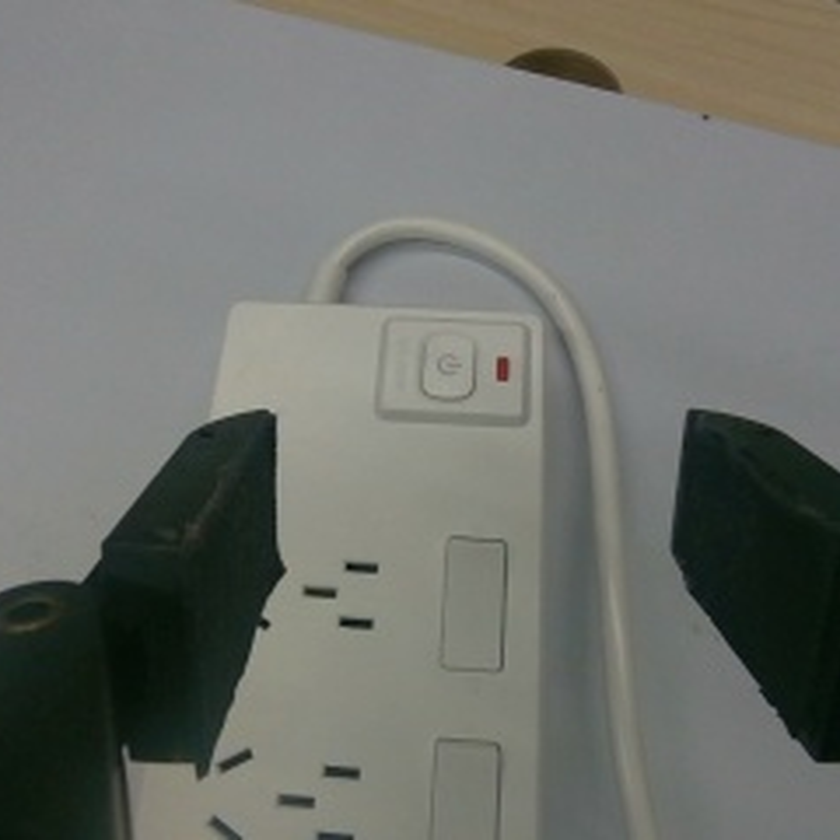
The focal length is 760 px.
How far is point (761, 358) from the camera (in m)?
0.220
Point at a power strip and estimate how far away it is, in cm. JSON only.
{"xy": [379, 733], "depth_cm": 16.4}
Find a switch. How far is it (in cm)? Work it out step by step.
Pixel: (474, 607)
Endpoints: (470, 670), (477, 541)
Size in the image = sqrt((477 - 470)**2 + (670 - 541)**2) = 129 px
Actual size ~ 2.9 cm
Depth = focal length * actual size / size in the image = 760 * 2.9 / 129 = 17.1 cm
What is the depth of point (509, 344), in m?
0.197
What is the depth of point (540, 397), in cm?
19.2
